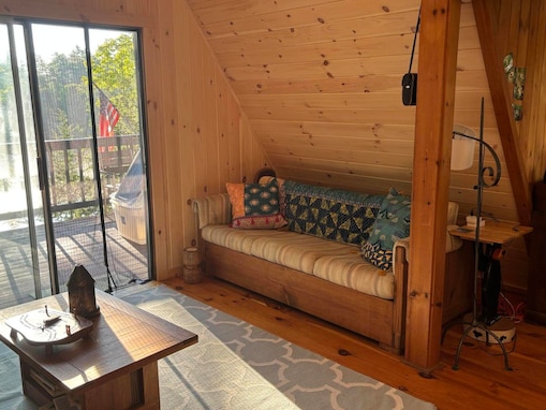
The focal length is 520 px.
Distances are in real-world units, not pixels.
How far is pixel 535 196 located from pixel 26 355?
9.93 feet

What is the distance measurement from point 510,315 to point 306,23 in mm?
2359

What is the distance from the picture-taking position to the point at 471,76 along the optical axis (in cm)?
284

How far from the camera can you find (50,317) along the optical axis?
2437 mm

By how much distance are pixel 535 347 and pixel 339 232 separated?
1.50m

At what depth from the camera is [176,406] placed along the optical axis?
2.56 metres

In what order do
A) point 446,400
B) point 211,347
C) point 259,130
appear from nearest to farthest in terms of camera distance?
1. point 446,400
2. point 211,347
3. point 259,130

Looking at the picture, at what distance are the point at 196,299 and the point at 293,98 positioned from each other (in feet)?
5.55

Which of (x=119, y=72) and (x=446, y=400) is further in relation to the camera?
(x=119, y=72)

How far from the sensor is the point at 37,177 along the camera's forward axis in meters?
3.55

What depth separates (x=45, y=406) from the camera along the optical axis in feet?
8.18

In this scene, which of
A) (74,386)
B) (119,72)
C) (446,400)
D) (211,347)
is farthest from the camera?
(119,72)

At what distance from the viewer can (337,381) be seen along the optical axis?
2.74 meters

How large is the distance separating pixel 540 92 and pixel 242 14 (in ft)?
6.60

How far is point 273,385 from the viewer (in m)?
2.71

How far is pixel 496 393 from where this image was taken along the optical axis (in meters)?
2.63

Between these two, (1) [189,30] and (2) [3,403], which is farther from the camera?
(1) [189,30]

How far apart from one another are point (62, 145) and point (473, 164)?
2.79 m

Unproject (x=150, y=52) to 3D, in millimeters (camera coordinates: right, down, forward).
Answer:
(-935, -1169, 3937)

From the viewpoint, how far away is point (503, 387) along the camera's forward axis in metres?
2.67

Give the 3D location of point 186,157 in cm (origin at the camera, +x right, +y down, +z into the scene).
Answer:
(-72, -40, 430)

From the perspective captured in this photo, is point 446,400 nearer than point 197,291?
Yes

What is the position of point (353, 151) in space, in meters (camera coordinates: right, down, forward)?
(0.62, -0.41, 3.98)
